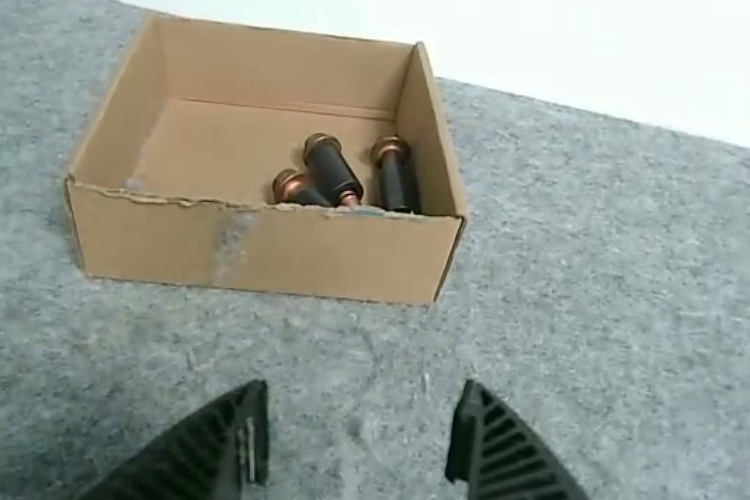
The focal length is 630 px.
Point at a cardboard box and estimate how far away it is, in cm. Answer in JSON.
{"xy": [214, 104], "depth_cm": 36.6}
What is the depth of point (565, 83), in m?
0.415
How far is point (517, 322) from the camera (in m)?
0.273
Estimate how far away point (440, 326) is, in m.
0.266
